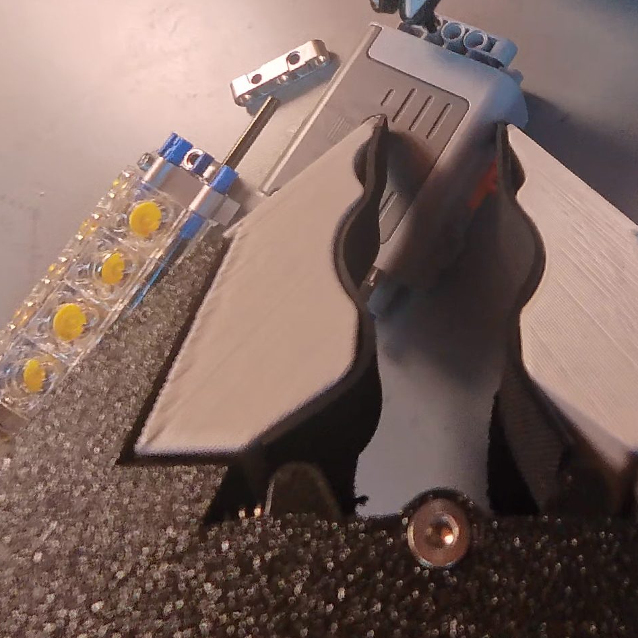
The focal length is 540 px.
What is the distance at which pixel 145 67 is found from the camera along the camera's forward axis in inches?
9.18

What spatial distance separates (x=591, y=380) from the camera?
6.9 centimetres

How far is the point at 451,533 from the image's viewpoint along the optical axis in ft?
0.194

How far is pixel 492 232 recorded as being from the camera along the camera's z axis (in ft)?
0.523

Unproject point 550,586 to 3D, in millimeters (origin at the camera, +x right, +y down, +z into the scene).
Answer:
(21, 23, 52)

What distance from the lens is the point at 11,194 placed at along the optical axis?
0.825 feet

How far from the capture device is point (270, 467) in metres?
0.072

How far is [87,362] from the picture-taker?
0.086 m

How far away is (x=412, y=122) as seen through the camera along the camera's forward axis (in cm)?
14.1

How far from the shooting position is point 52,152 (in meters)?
0.246
